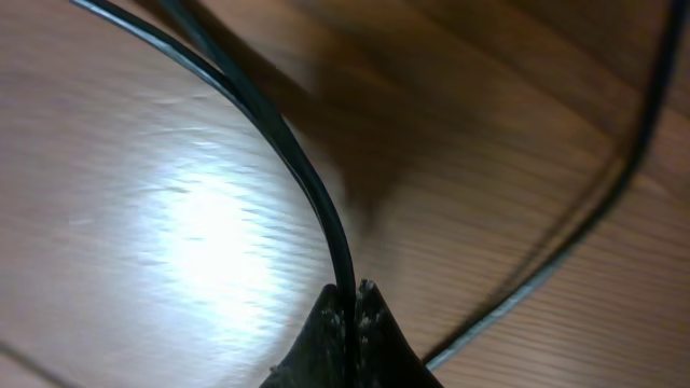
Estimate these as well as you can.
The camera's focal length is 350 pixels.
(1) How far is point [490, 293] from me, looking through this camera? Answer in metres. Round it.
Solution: 0.14 metres
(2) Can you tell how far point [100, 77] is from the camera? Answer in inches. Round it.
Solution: 4 inches
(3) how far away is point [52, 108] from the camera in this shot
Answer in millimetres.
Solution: 103 millimetres
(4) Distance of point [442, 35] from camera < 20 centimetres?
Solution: Yes
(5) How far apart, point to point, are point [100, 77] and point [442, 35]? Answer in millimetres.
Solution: 101 millimetres
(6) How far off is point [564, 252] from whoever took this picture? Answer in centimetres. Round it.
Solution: 13 centimetres
